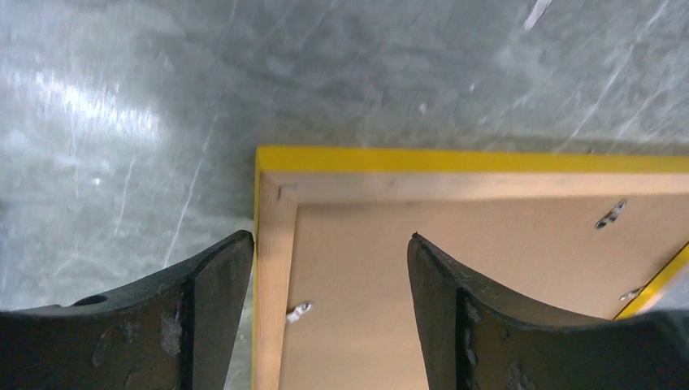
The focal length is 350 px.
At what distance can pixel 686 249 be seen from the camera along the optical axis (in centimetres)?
27.2

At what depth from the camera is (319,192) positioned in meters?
0.137

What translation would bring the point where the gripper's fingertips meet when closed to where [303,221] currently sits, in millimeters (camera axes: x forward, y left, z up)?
(11, 12, 6)

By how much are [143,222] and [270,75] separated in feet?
0.271

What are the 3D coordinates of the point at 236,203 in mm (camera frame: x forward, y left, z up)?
(154, 47, -3)

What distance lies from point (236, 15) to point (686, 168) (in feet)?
0.854

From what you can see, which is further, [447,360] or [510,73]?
[510,73]

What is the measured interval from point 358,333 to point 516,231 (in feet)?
0.384

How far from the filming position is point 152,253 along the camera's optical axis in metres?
0.158

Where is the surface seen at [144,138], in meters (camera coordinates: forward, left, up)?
(0.127, 0.072, 0.021)

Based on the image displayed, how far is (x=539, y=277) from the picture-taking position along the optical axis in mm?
241

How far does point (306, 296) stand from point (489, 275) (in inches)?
4.66

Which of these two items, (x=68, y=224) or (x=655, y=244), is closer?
(x=68, y=224)

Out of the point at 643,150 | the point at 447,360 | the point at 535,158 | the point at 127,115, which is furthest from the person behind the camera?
the point at 643,150

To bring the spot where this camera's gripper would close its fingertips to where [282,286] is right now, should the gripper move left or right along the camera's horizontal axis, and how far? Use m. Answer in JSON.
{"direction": "left", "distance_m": 0.024}

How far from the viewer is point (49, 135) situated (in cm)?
11.8

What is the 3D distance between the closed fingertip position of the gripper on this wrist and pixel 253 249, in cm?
3.3

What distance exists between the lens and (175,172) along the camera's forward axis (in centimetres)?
13.8

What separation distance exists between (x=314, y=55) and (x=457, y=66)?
0.059 meters

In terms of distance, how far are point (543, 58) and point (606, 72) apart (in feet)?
0.129

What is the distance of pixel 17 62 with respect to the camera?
10.4 cm

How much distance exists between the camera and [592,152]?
0.193 meters

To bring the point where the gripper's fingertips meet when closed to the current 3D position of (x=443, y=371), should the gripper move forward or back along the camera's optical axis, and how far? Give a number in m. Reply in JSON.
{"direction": "back", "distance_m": 0.055}

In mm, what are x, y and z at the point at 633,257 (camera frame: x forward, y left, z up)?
(259, -216, -45)

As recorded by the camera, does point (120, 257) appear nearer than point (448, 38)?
No

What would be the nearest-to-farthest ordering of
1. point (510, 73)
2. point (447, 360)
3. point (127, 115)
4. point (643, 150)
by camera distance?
point (447, 360)
point (127, 115)
point (510, 73)
point (643, 150)

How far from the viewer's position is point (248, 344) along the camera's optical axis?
21.7 centimetres
